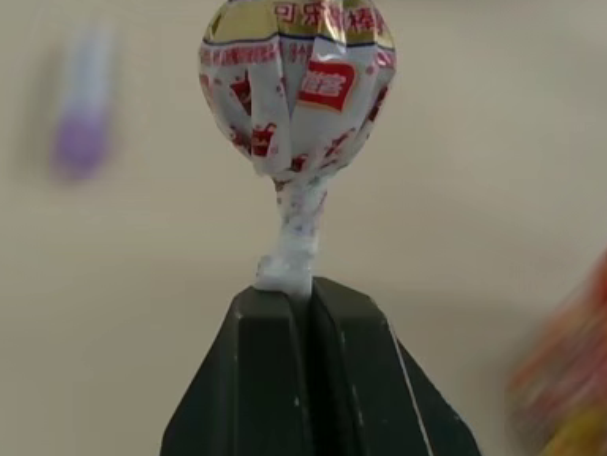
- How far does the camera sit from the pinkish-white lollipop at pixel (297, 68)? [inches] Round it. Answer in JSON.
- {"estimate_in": 4}
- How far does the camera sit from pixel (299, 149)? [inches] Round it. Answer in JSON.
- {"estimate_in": 4}
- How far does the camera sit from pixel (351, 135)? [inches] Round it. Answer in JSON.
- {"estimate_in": 4}
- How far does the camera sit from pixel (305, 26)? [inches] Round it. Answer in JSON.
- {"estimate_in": 4}
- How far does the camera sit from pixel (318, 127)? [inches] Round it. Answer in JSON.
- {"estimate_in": 4}
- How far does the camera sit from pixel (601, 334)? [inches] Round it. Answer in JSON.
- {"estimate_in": 8}
